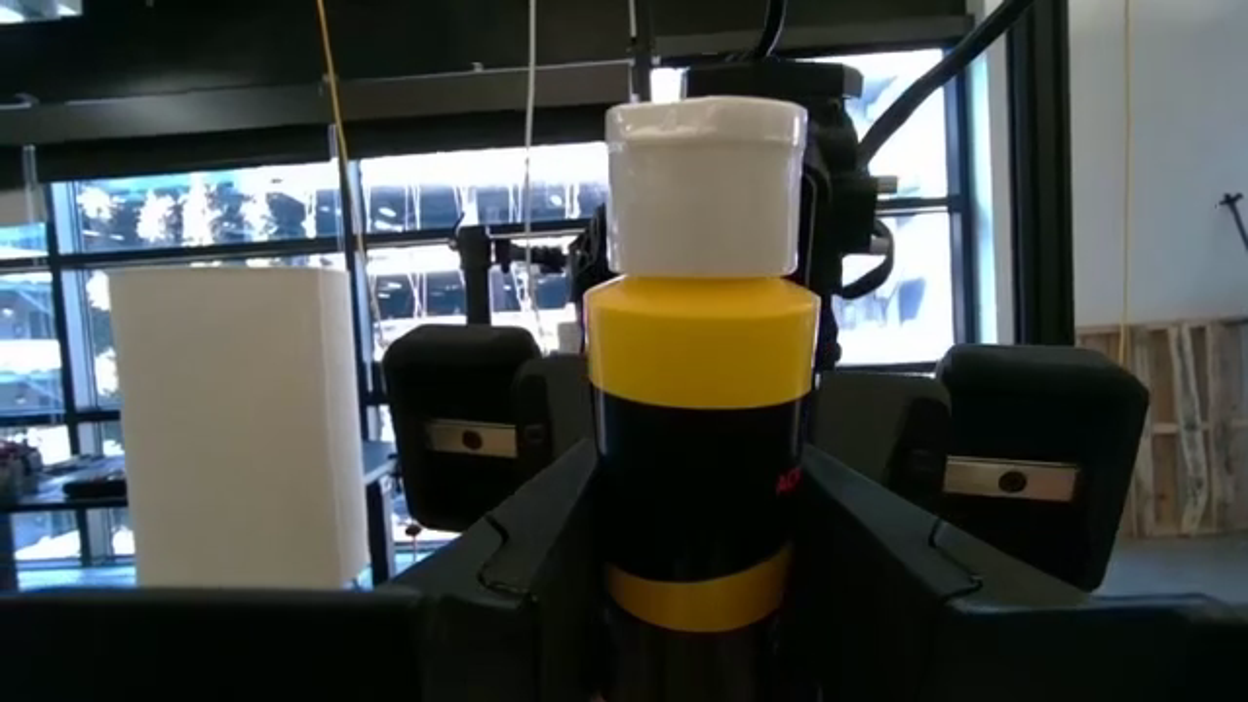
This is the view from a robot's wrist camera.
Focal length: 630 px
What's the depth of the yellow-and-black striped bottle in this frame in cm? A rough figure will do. approx. 8 centimeters
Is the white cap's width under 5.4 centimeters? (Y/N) Y
